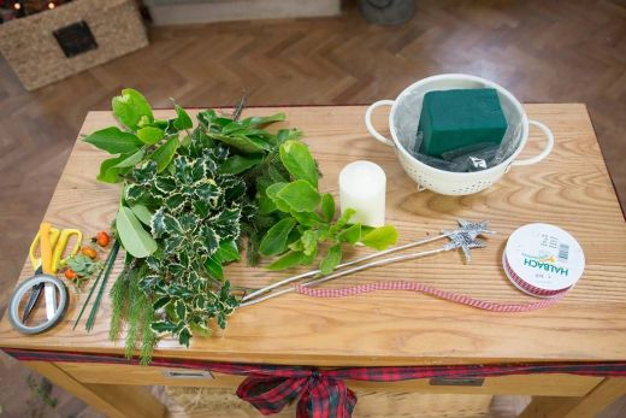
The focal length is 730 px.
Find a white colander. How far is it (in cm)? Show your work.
Position in the image: (442, 177)
Edges: (365, 122), (550, 151)
Span in the image = √((550 − 365)² + (151 − 122)²) = 187 px
Real span ≈ 27.5 cm
Distance = focal length × real span / span in the image = 730 × 27.5 / 187 = 107.4 cm
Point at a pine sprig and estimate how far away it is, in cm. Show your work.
Position in the image: (133, 312)
Edges: (130, 358), (135, 270)
Span in the image = √((135 − 130)² + (358 − 270)²) = 88 px
Real span ≈ 12.3 cm
Distance = focal length × real span / span in the image = 730 × 12.3 / 88 = 102.0 cm
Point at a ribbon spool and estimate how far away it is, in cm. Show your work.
Position in the image: (543, 260)
Edges: (505, 249), (582, 272)
Span in the image = √((582 − 505)² + (272 − 249)²) = 80 px
Real span ≈ 11.2 cm
Distance = focal length × real span / span in the image = 730 × 11.2 / 80 = 102.2 cm
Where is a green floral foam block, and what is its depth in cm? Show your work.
Position in the image: (460, 119)
Edges: (418, 129), (501, 111)
Span in the image = √((501 − 418)² + (129 − 111)²) = 85 px
Real span ≈ 11.9 cm
Distance = focal length × real span / span in the image = 730 × 11.9 / 85 = 102.2 cm
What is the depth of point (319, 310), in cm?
102.8
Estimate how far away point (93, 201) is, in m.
1.171
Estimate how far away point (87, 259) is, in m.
1.086
